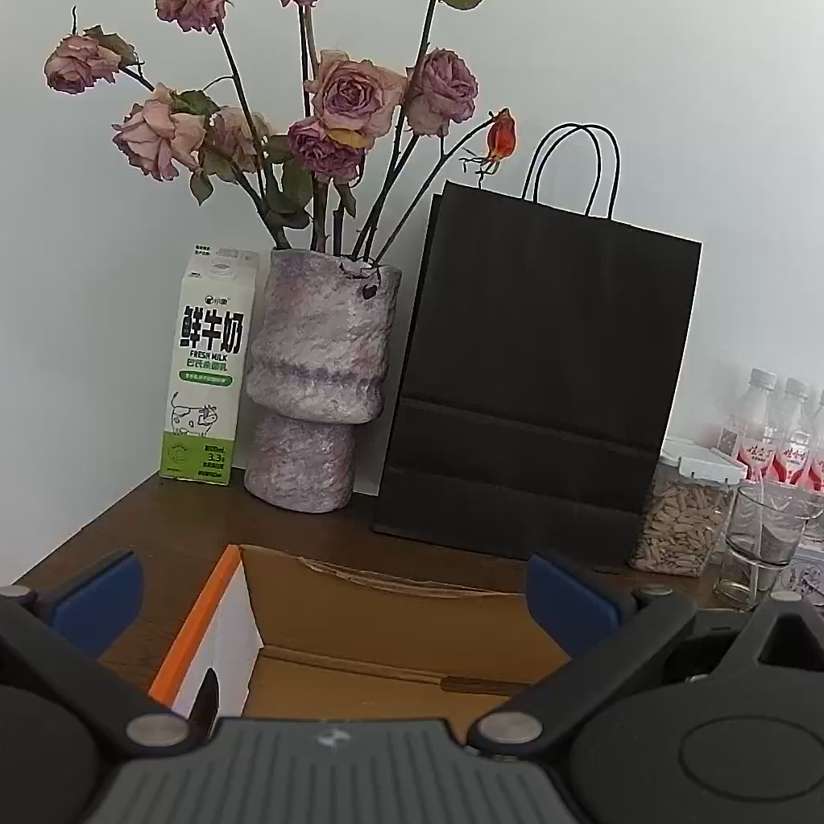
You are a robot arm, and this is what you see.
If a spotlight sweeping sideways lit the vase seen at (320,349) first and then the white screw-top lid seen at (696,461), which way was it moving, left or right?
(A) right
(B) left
(A) right
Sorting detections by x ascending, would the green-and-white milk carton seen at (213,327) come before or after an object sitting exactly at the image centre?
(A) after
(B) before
(B) before
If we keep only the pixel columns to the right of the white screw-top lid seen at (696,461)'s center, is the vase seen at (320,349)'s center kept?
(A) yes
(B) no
(B) no
